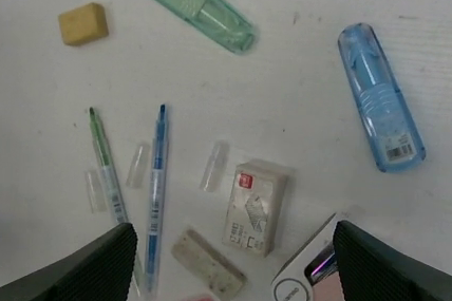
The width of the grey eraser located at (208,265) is 2.3 centimeters.
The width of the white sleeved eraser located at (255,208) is 3.2 centimeters.
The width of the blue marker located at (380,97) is 2.4 centimeters.
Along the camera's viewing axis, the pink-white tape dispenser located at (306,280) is 24.1 centimeters out.
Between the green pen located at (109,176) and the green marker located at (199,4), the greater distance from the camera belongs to the green pen.
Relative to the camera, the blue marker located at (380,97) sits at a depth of 22.5 centimeters.
